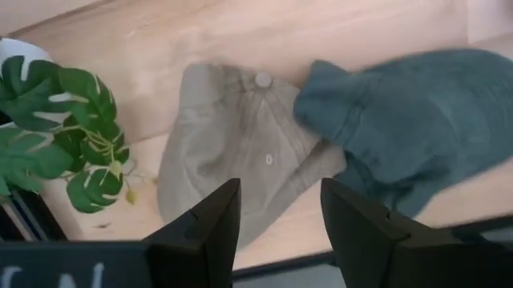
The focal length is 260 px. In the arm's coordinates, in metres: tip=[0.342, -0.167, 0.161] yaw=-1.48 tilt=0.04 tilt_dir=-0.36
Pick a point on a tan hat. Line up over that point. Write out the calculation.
Tan hat: at (241, 136)
Spot straight below the gripper: (267, 118)
Gap right in the picture ~ -0.024 m
Gap up in the picture ~ -0.015 m
Picture right, in the arm's axes = (cos(yaw), sin(yaw)) = (cos(-1.48), sin(-1.48)) = (0.091, -0.996)
Picture up, in the arm's axes = (-sin(yaw), cos(yaw)) = (0.996, 0.091)
Move = gap right * picture right + gap up * picture up = -0.024 * (0.091, -0.996) + (-0.015) * (0.996, 0.091) = (-0.017, 0.023) m
Target = tip + move = (0.342, -0.167) + (-0.017, 0.023) = (0.325, -0.144) m
Distance to move = sqrt((-0.017)**2 + 0.023**2) = 0.029 m
Lined up before the move (within 0.02 m)? 0.029 >= 0.02, so no
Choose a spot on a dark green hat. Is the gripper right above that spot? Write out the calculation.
Dark green hat: at (401, 113)
Spot straight below the gripper: (267, 118)
Gap right in the picture ~ 0.110 m
Gap up in the picture ~ 0.011 m
Picture right, in the arm's axes = (cos(yaw), sin(yaw)) = (cos(-1.48), sin(-1.48)) = (0.091, -0.996)
Picture up, in the arm's axes = (-sin(yaw), cos(yaw)) = (0.996, 0.091)
Move = gap right * picture right + gap up * picture up = 0.110 * (0.091, -0.996) + 0.011 * (0.996, 0.091) = (0.021, -0.109) m
Target = tip + move = (0.342, -0.167) + (0.021, -0.109) = (0.363, -0.276) m
Distance to move = sqrt(0.021**2 + (-0.109)**2) = 0.111 m
Lined up (within 0.02 m)? 0.111 >= 0.02, so no
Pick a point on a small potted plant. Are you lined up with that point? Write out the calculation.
Small potted plant: at (56, 120)
Spot straight below the gripper: (267, 118)
Gap right in the picture ~ -0.169 m
Gap up in the picture ~ 0.010 m
Picture right, in the arm's axes = (cos(yaw), sin(yaw)) = (cos(-1.48), sin(-1.48)) = (0.091, -0.996)
Picture up, in the arm's axes = (-sin(yaw), cos(yaw)) = (0.996, 0.091)
Move = gap right * picture right + gap up * picture up = -0.169 * (0.091, -0.996) + 0.010 * (0.996, 0.091) = (-0.005, 0.169) m
Target = tip + move = (0.342, -0.167) + (-0.005, 0.169) = (0.337, 0.002) m
Distance to move = sqrt((-0.005)**2 + 0.169**2) = 0.169 m
Lined up (within 0.02 m)? 0.169 >= 0.02, so no
